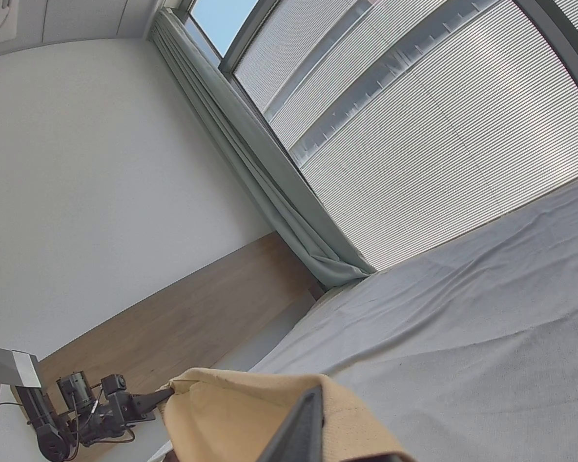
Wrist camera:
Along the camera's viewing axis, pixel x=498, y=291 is four hundred four millimetres out.
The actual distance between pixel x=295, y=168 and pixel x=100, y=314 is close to one thousand one hundred thirteen millimetres.
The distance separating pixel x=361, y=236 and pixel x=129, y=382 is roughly one thousand two hundred twenty-eight millimetres.
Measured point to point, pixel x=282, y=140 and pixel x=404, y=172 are seven hundred thirty-one millimetres apart.
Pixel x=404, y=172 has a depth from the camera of one thousand sixty-six millimetres.
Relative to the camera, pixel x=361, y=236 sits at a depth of one thousand two hundred eighty-nine millimetres.
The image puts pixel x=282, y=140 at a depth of one thousand four hundred sixty millimetres.
